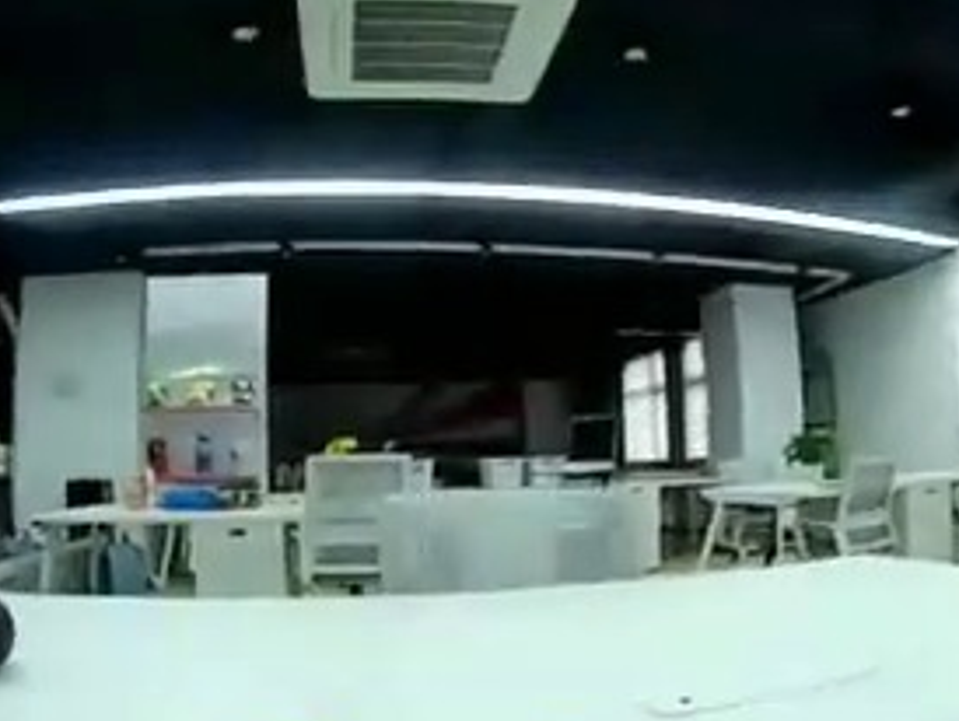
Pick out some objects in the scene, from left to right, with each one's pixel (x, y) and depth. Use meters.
- white cabinet: [236, 558]; 3.112 m
- white office chair: [344, 495]; 3.080 m
- green potted plant: [813, 446]; 4.427 m
- white office chair: [862, 519]; 3.408 m

